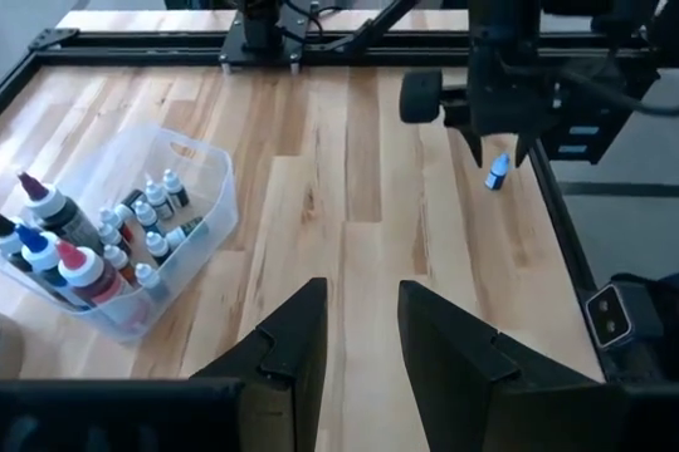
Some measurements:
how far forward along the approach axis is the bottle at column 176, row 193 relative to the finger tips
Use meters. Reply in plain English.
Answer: The forward distance from the fingertips along the gripper's axis to the bottle at column 176, row 193 is 0.34 m.
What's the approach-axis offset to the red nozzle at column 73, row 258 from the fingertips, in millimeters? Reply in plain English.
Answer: In the pointing direction, the distance still to close between the jaws and the red nozzle at column 73, row 258 is 189 mm.
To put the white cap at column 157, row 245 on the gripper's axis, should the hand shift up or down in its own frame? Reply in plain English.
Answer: For pointing at the white cap at column 157, row 245, the required vertical shift in the gripper frame is down.
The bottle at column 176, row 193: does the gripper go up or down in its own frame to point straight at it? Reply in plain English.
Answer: To aim directly at the bottle at column 176, row 193, the end effector must shift, in its own frame, down.
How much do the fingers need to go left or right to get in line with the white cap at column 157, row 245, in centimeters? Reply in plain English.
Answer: The horizontal offset in the image from the tool tip to the white cap at column 157, row 245 is 19 cm left.
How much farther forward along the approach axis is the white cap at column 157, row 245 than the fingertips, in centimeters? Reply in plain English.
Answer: The approach-axis offset between the TCP and the white cap at column 157, row 245 is 28 cm.
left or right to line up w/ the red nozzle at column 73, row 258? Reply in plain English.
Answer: To line up with the red nozzle at column 73, row 258, the gripper must shift left.
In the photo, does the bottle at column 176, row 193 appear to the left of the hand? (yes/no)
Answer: yes
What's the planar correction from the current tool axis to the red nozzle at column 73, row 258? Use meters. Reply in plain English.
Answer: Aligning the claw with the red nozzle at column 73, row 258 in the end effector's frame takes 0.21 m left and 0.07 m down.
